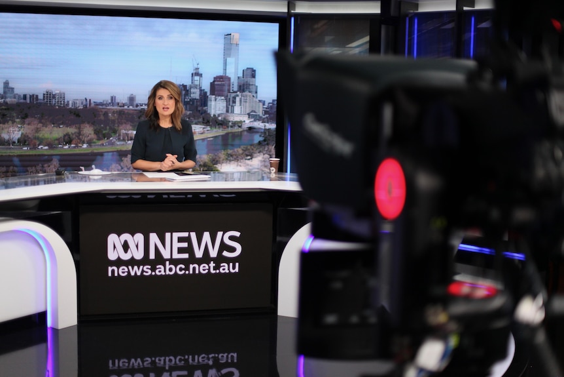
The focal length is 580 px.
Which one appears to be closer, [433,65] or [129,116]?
[433,65]

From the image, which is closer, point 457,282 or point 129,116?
point 457,282

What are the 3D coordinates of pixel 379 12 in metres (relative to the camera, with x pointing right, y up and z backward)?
(0.90, 1.61, -5.28)

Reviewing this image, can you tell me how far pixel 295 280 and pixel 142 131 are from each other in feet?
4.70

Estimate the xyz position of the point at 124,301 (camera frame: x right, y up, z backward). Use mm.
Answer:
(-904, -647, -3307)

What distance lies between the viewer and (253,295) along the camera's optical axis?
3.49 m

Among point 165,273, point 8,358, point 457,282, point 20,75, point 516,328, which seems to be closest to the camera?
point 457,282

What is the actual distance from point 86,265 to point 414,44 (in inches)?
136

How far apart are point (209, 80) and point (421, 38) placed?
1.98 m

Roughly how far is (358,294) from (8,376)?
233cm

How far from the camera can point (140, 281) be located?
3295mm

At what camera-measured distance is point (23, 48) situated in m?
5.04

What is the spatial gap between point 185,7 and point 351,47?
1576 millimetres

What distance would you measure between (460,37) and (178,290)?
9.93 ft

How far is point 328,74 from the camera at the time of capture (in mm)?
713

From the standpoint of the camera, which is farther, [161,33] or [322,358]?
[161,33]

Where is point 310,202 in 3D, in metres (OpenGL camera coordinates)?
(0.04, -0.02, -0.88)

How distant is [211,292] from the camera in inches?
135

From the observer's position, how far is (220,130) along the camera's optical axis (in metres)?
5.61

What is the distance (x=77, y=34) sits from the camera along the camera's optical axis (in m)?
5.14

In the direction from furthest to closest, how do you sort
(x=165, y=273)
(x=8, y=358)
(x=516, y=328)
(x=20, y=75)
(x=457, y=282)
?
(x=20, y=75) → (x=165, y=273) → (x=8, y=358) → (x=516, y=328) → (x=457, y=282)

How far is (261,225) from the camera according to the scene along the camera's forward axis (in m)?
3.45

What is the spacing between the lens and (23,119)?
5.10m
